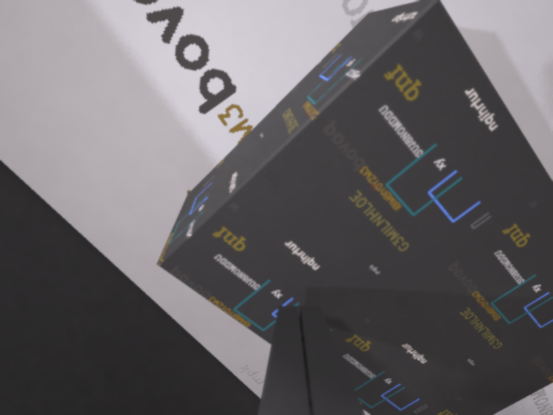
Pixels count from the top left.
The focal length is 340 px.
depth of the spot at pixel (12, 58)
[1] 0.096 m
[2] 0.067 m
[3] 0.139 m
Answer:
3
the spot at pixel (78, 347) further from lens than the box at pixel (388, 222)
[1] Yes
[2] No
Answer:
1
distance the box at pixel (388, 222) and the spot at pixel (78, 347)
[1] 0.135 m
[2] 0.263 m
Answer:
1
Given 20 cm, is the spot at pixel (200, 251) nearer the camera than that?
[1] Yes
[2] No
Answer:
1
